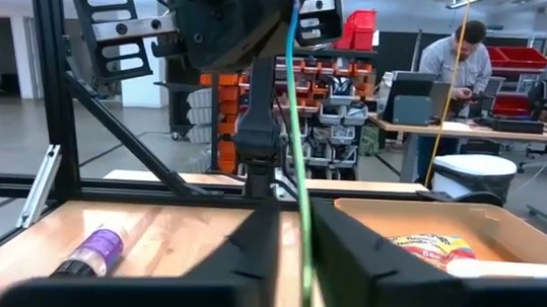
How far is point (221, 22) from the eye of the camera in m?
0.187

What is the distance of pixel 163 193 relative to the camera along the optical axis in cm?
61.3

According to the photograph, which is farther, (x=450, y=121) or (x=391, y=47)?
(x=391, y=47)

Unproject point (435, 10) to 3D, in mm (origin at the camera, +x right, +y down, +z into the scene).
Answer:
(2248, -1987, 4618)

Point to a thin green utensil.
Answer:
(294, 122)

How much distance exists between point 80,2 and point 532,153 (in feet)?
14.580

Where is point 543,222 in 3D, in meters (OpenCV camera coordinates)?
(2.053, 0.526, 2.561)

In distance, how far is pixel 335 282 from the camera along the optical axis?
0.254 ft

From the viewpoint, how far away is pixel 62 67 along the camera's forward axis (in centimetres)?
54.1

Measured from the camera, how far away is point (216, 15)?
0.189 m

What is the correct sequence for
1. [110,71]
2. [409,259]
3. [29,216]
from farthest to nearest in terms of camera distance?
[29,216] → [110,71] → [409,259]

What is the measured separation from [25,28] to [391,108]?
16.723 ft

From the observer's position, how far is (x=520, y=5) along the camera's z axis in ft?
14.872

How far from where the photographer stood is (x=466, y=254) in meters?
0.416

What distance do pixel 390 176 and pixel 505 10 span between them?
3.224 metres

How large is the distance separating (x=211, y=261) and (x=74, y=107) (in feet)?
2.053

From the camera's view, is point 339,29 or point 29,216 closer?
point 339,29

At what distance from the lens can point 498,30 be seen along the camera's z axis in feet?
14.982
